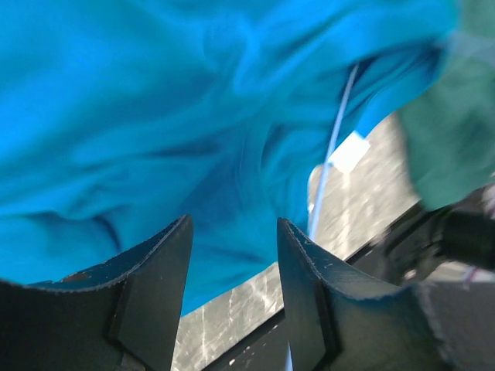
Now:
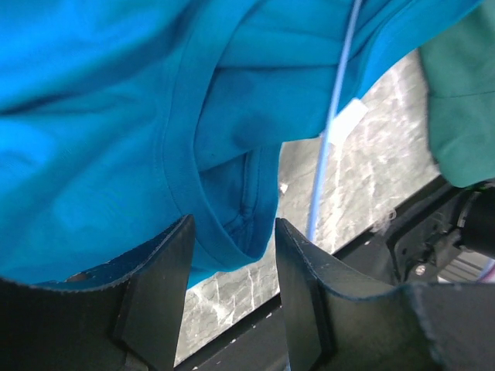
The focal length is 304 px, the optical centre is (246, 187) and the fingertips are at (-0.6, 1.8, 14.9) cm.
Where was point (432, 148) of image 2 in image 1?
[413, 180]
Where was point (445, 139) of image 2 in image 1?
[420, 174]
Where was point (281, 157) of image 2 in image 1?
[309, 183]
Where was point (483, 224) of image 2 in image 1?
[455, 238]
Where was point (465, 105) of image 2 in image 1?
[430, 151]
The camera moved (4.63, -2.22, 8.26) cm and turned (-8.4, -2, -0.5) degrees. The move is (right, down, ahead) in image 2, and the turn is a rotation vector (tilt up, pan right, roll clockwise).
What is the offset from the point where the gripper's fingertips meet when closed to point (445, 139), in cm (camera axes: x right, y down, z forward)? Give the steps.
In image 1: (420, 174)
Lens distortion: small
With the camera's turn undone = (420, 174) rotated by (8.4, 2, 0.5) degrees = (438, 130)
Shift in y = 130 − 139 = -9 px, too small to triangulate
Depth by eye ≈ 23.8 cm
Right of the camera ≈ 15.8 cm
Down from the camera ≈ -3.8 cm
From the fingertips = (right, down, depth) − fingertips = (15.8, -3.8, 23.8) − (-0.6, 1.8, 14.9) = (16.4, -5.6, 8.9) cm
Between the fingers? no
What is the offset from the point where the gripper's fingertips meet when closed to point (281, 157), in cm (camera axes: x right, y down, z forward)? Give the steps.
In image 1: (309, 183)
Lens distortion: small
With the camera's turn undone = (309, 183) rotated by (8.4, 2, 0.5) degrees = (321, 138)
Shift in x = 321 − 281 = 40 px
Pixels from centre = 321 − 246 = 75 px
Depth = (focal length × move right − pixels from centre × move ahead) ÷ shift = (304 × 4.63 − 75 × 8.26) ÷ 40 = (1407.52 − 619.5) ÷ 40 = 788.02 ÷ 40 = 19.7 cm
Right of the camera = (x − centre x) × depth ÷ focal length = (281 − 246) × 19.7 ÷ 304 = 2.3 cm
Down from the camera = (y − centre y) × depth ÷ focal length = (157 − 187) × 19.7 ÷ 304 = -1.9 cm
From the fingertips = (right, down, depth) − fingertips = (2.3, -1.9, 19.7) − (-0.6, 1.8, 14.9) = (2.9, -3.7, 4.8) cm
Between the fingers? no
